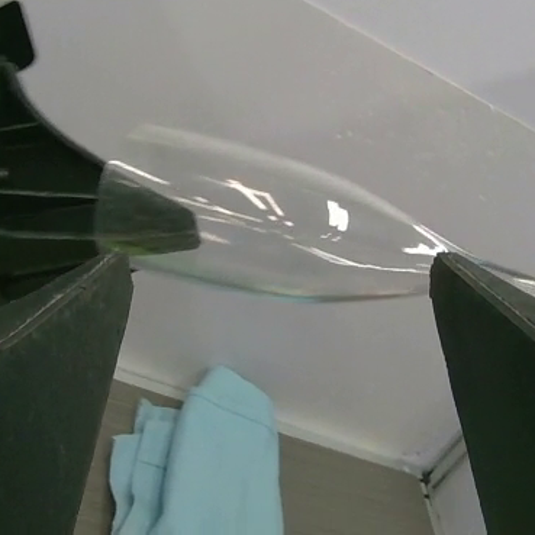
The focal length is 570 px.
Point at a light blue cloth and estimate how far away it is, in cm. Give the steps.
Pixel: (196, 469)
Edge pixels: (113, 450), (277, 450)
Span in pixels = 277 − 113 = 164 px
True span ≈ 21.4 cm
Depth = focal length × true span ÷ span in pixels = 570 × 21.4 ÷ 164 = 74.4 cm
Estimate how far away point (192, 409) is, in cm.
76.3
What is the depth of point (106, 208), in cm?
21.6
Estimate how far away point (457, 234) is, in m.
0.797
